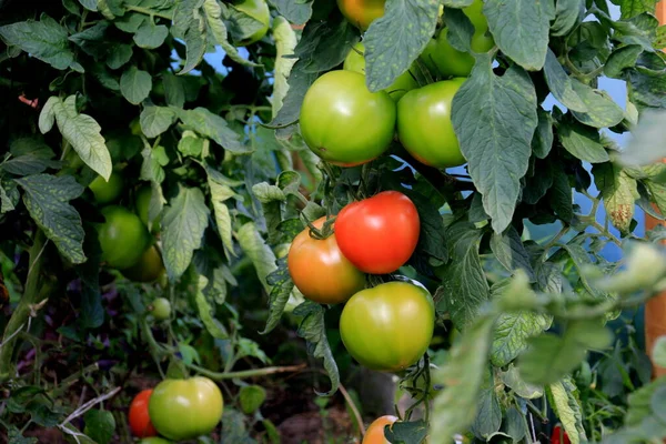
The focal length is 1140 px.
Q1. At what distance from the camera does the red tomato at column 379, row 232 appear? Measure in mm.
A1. 906 millimeters.

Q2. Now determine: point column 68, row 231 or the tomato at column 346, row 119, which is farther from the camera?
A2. Point column 68, row 231.

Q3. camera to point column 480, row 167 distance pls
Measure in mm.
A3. 839 millimeters.

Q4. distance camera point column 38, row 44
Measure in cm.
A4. 118.6 centimeters.

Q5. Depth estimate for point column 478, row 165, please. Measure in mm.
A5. 840 millimeters.

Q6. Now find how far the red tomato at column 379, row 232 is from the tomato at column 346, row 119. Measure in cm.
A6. 9.6 centimeters.

